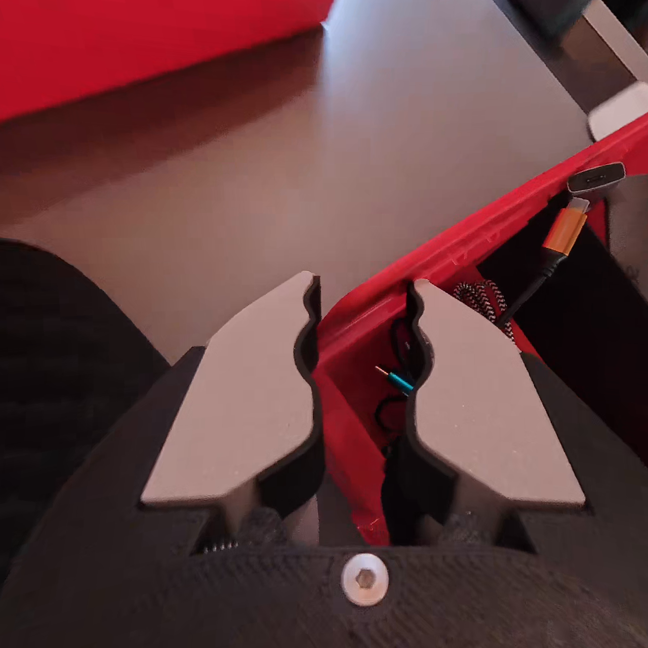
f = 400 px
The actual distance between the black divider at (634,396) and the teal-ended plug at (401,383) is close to 13cm.
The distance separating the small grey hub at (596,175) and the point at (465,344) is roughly 13cm.
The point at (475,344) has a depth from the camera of 9cm.
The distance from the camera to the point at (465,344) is 9cm.
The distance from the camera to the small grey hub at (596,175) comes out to 16cm.
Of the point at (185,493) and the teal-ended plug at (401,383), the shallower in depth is the point at (185,493).
